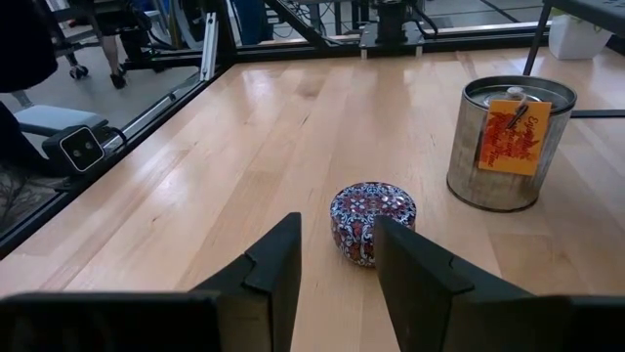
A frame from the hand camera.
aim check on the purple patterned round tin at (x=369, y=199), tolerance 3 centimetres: No.
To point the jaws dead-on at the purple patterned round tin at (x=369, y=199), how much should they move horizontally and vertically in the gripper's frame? Right by 3.1 centimetres, down by 4.3 centimetres.
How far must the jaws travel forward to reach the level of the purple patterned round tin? Around 11.8 centimetres.
